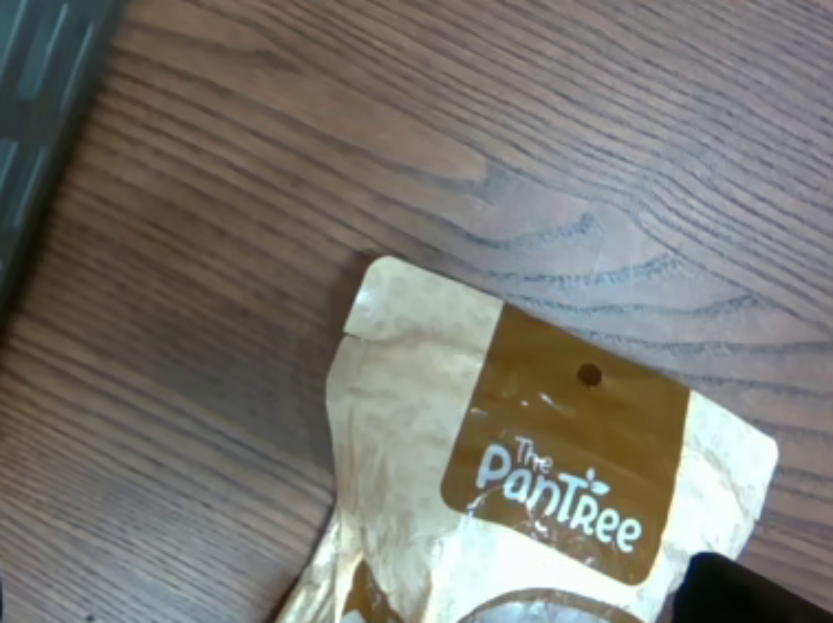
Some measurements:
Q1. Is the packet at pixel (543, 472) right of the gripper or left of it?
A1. right

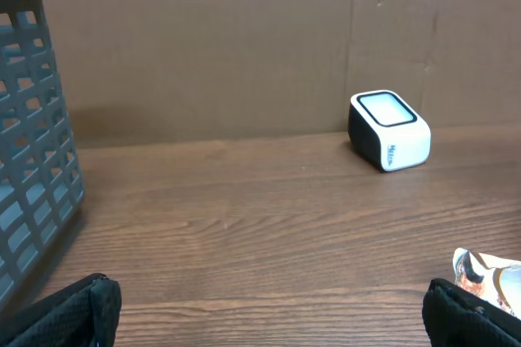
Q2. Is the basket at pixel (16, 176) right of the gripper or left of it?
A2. left

